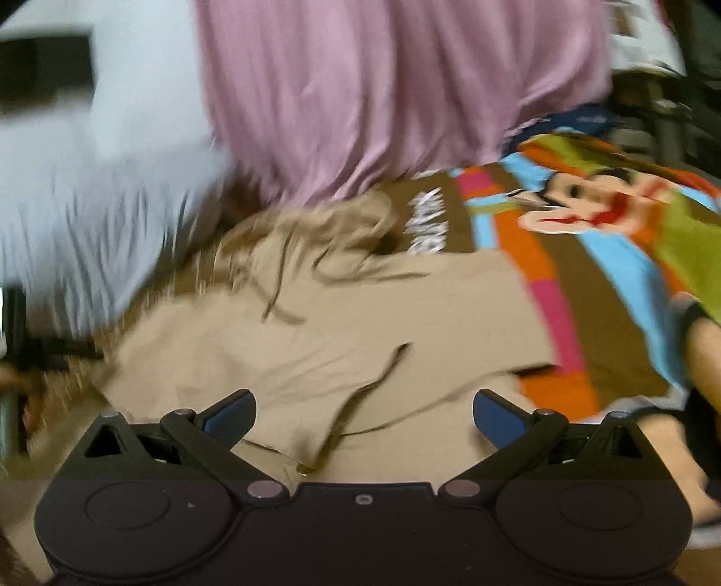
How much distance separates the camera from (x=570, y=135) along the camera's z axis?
66.3 cm

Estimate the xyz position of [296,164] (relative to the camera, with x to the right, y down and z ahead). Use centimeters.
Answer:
(-23.5, -50.6, 107.1)

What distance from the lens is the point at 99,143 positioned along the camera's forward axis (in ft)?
3.976

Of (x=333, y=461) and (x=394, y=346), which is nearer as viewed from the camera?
(x=333, y=461)

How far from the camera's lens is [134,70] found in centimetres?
102.1

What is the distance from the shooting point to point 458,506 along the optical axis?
51mm

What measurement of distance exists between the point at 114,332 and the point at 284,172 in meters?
0.802

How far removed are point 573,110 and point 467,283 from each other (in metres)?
1.062

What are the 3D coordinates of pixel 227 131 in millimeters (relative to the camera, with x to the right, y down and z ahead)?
(-535, -700, 1104)

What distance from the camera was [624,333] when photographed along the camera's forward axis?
22.4cm

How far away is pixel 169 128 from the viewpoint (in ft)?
3.851

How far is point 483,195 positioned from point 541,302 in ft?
1.379

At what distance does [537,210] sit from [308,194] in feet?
2.034

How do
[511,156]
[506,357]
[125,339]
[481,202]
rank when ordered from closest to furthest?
[506,357]
[125,339]
[481,202]
[511,156]

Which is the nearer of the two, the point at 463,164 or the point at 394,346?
the point at 394,346

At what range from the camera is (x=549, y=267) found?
35.6 cm

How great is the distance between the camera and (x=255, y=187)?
1257 mm

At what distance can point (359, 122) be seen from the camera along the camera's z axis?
0.885 m

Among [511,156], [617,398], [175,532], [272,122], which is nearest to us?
[175,532]

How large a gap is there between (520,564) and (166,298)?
28.99 inches

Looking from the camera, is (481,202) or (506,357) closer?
(506,357)

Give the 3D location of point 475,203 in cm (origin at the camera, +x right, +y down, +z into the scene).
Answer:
(21.7, -21.1, 61.3)

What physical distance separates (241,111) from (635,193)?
3.996ft
